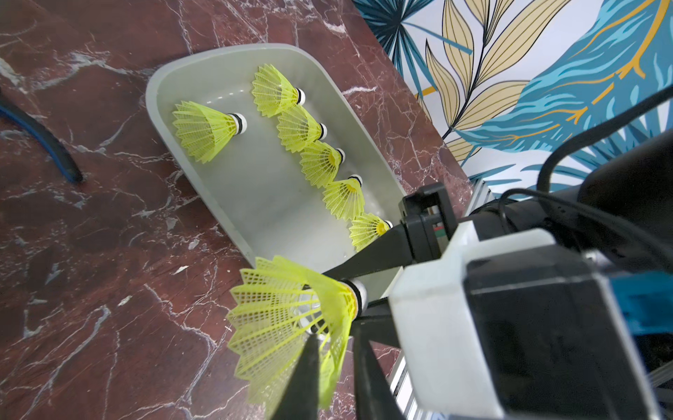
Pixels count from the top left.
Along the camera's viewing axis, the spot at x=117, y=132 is 25.8 cm out.
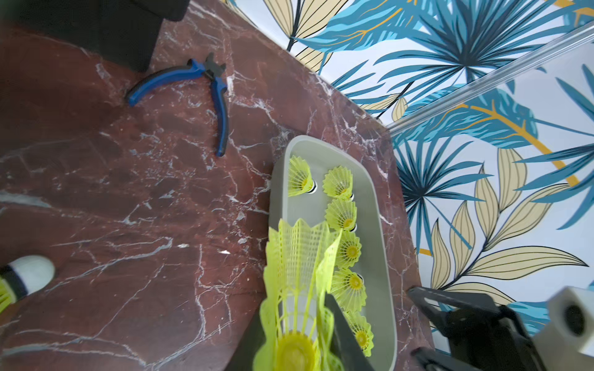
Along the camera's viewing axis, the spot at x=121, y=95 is 23.3 cm out.
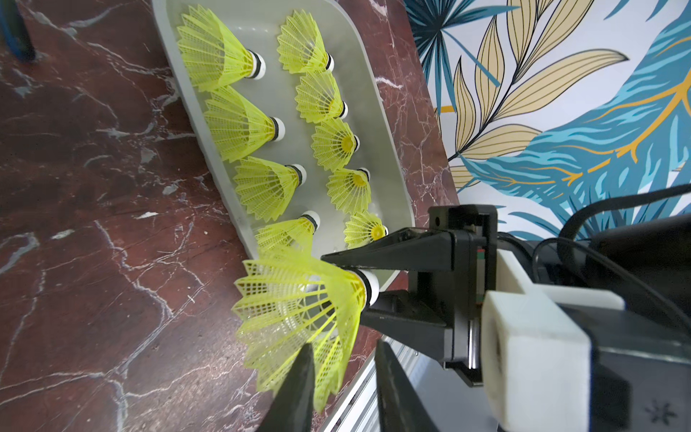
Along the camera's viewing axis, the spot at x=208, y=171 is 24.6 cm out.
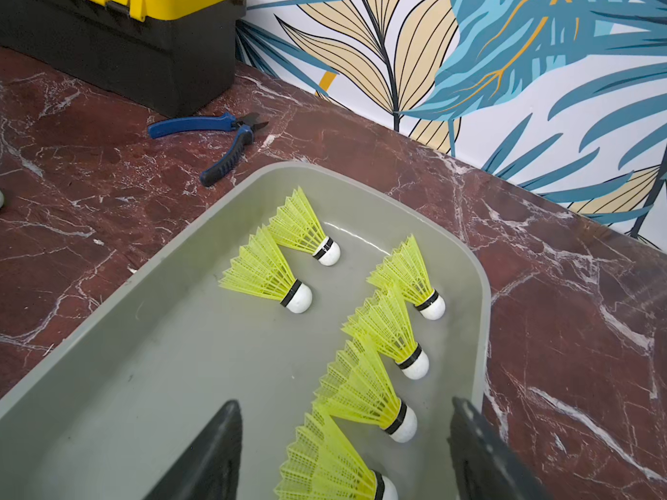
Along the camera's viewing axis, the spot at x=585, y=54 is 41.7 cm out.
